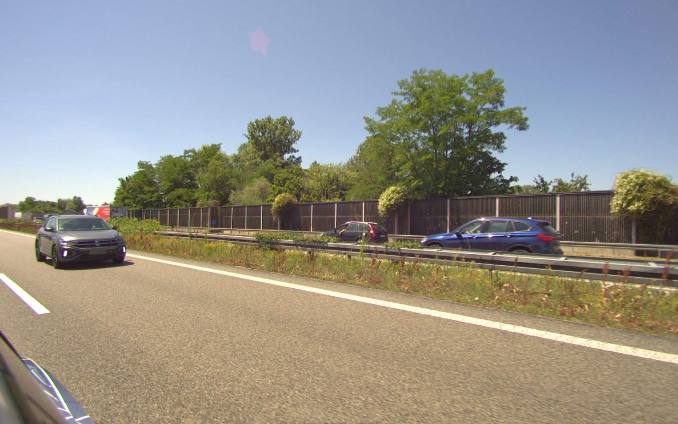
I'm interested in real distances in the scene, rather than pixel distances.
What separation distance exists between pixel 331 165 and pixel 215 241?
35.8 m

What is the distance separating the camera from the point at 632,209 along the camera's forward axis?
2040cm

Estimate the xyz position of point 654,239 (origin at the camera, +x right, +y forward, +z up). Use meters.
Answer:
(7.70, 8.46, -0.67)

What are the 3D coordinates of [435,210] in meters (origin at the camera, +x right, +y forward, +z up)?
(8.75, 30.30, 0.02)

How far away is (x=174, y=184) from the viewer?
66510mm

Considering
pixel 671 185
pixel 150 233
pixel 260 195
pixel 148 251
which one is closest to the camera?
pixel 148 251

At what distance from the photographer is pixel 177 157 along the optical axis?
66.9m

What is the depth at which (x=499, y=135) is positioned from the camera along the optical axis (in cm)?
3083

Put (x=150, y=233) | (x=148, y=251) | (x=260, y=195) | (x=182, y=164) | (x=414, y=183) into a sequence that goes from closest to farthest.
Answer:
(x=148, y=251) → (x=150, y=233) → (x=414, y=183) → (x=260, y=195) → (x=182, y=164)

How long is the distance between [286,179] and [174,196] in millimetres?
25336

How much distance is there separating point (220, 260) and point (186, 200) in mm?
57526

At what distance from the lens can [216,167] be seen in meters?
62.5

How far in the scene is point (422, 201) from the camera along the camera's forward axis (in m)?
31.2

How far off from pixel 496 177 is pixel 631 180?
40.0 feet

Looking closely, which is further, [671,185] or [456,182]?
[456,182]

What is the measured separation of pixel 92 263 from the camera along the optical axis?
11.5 m

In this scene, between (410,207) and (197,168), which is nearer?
(410,207)

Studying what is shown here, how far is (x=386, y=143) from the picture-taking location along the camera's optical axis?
38.0 metres

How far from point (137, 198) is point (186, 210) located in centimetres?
2094

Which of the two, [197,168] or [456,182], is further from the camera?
[197,168]

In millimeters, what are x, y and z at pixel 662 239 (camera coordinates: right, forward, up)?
(7780, 8331, -668)

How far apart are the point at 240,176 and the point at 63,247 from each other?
191 feet

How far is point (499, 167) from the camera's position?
107 ft
